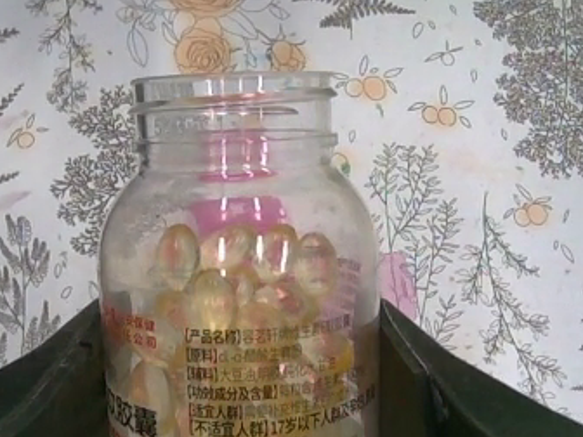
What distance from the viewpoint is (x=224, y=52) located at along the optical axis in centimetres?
32.2

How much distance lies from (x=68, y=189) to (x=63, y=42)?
73 mm

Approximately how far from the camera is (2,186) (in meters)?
0.285

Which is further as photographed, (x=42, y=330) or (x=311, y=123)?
(x=42, y=330)

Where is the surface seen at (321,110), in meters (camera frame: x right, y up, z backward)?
(0.005, 0.017, -0.110)

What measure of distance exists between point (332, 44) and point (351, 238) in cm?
23.7

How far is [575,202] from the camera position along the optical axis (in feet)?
1.056

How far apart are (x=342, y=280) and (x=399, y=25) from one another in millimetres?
259

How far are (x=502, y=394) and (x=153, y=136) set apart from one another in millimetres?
64

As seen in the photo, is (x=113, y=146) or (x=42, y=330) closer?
(x=42, y=330)

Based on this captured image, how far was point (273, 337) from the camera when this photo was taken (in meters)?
0.102

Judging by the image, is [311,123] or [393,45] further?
[393,45]

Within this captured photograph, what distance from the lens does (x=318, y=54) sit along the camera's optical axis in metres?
0.328

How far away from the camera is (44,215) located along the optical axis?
28.4cm

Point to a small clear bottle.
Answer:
(236,177)

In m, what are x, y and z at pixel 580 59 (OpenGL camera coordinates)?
(0.144, 0.079, -0.348)

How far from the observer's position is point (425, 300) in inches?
11.66

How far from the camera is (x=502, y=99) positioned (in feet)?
1.097
